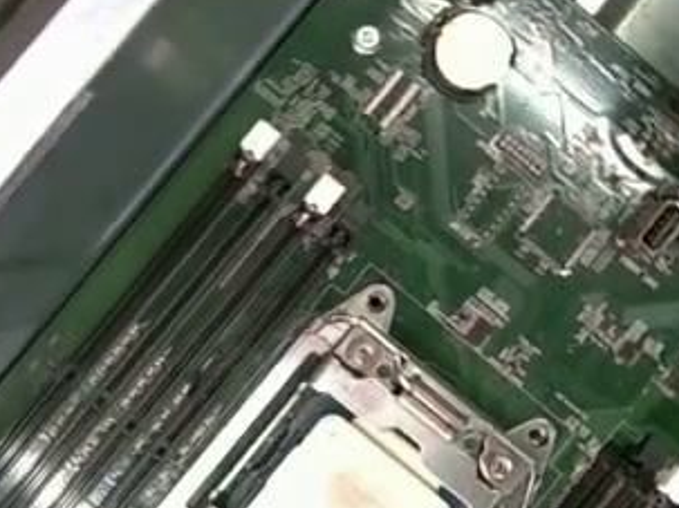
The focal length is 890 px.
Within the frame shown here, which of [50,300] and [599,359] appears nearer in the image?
[50,300]

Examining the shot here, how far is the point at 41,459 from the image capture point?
9.01 inches

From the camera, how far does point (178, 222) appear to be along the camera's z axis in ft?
0.758

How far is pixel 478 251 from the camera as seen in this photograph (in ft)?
0.782

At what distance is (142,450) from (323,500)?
1.92 inches

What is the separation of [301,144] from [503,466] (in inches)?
3.89

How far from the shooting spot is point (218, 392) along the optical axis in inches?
9.13

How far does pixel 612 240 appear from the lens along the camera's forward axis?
0.241 m

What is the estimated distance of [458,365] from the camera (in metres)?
0.238

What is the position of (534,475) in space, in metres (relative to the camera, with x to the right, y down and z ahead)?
(0.051, 0.058, 0.237)

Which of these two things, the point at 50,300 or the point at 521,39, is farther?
the point at 521,39

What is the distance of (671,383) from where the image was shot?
0.795 feet

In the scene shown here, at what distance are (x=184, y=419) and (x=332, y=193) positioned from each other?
71 millimetres

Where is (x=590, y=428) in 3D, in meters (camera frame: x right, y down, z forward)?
(0.067, 0.046, 0.241)

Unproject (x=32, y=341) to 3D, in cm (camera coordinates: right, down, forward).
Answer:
(-8.1, 2.3, 23.0)

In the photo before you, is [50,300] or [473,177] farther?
[473,177]

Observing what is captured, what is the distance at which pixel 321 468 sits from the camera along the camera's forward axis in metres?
0.228

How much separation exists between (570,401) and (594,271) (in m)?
0.035

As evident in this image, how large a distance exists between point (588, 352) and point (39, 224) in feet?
0.491

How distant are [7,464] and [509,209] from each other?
14.8 cm

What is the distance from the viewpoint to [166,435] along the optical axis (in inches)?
9.08
